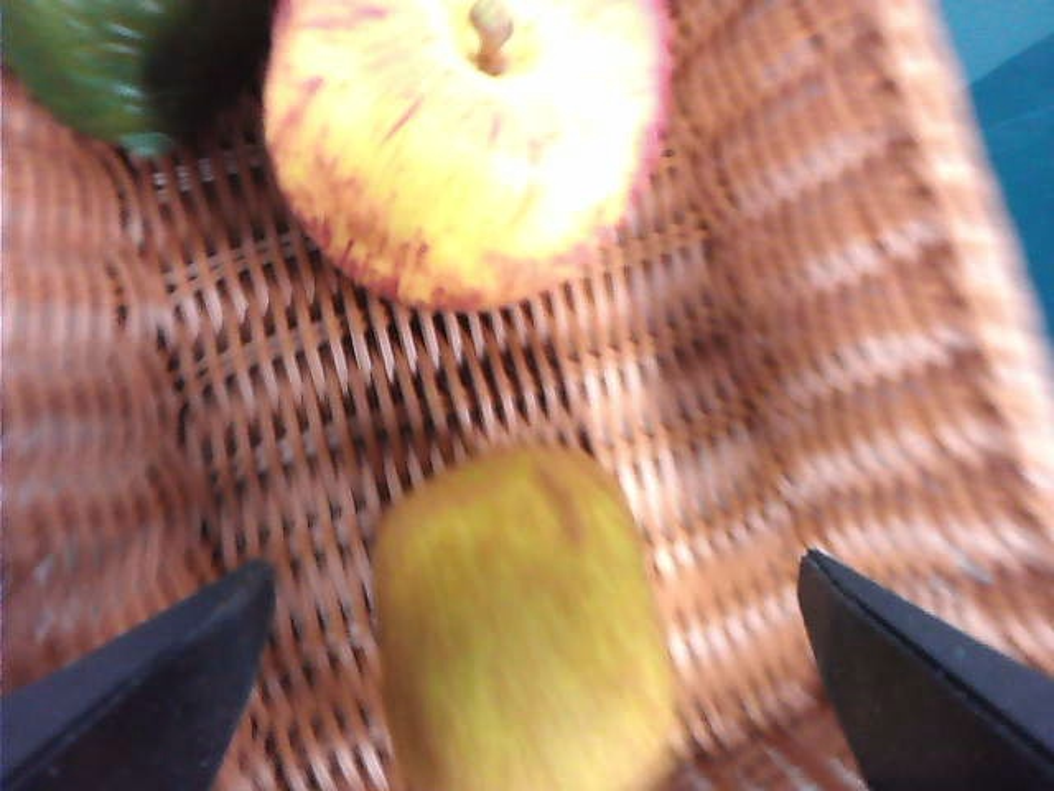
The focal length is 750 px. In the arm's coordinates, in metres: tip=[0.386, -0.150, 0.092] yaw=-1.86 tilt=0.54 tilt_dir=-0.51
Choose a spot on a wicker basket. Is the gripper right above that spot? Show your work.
Wicker basket: at (791, 330)
Where the gripper would land: (545, 576)
Gap right in the image ≈ 0.062 m
Gap up in the image ≈ 0.052 m
Image right, in the arm's axes = (cos(yaw), sin(yaw)) = (cos(-1.86), sin(-1.86)) = (-0.285, -0.958)
Image up, in the arm's axes = (-sin(yaw), cos(yaw)) = (0.958, -0.285)
Move = gap right * image right + gap up * image up = 0.062 * (-0.285, -0.958) + 0.052 * (0.958, -0.285) = (0.032, -0.074) m
Goal = tip + move = (0.386, -0.150) + (0.032, -0.074) = (0.418, -0.224) m
Length of the move = sqrt(0.032^2 + (-0.074)^2) = 0.081 m
Lined up (within 0.02 m)? 0.081 >= 0.02, so no
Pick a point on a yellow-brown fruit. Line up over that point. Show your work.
Yellow-brown fruit: at (519, 633)
Where the gripper would land: (545, 576)
Gap right in the image ≈ -0.004 m
Gap up in the image ≈ -0.008 m
Image right, in the arm's axes = (cos(yaw), sin(yaw)) = (cos(-1.86), sin(-1.86)) = (-0.285, -0.958)
Image up, in the arm's axes = (-sin(yaw), cos(yaw)) = (0.958, -0.285)
Move = gap right * image right + gap up * image up = -0.004 * (-0.285, -0.958) + (-0.008) * (0.958, -0.285) = (-0.007, 0.006) m
Goal = tip + move = (0.386, -0.150) + (-0.007, 0.006) = (0.379, -0.144) m
Length of the move = sqrt((-0.007)^2 + 0.006^2) = 0.009 m
Lined up to begin with (within 0.02 m)? 0.009 < 0.02, so yes
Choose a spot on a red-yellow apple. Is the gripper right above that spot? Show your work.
Red-yellow apple: at (470, 139)
Where the gripper would land: (545, 576)
Gap right in the image ≈ -0.013 m
Gap up in the image ≈ 0.066 m
Image right, in the arm's axes = (cos(yaw), sin(yaw)) = (cos(-1.86), sin(-1.86)) = (-0.285, -0.958)
Image up, in the arm's axes = (-sin(yaw), cos(yaw)) = (0.958, -0.285)
Move = gap right * image right + gap up * image up = -0.013 * (-0.285, -0.958) + 0.066 * (0.958, -0.285) = (0.067, -0.006) m
Goal = tip + move = (0.386, -0.150) + (0.067, -0.006) = (0.453, -0.156) m
Length of the move = sqrt(0.067^2 + (-0.006)^2) = 0.067 m
Lined up (within 0.02 m)? 0.067 >= 0.02, so no
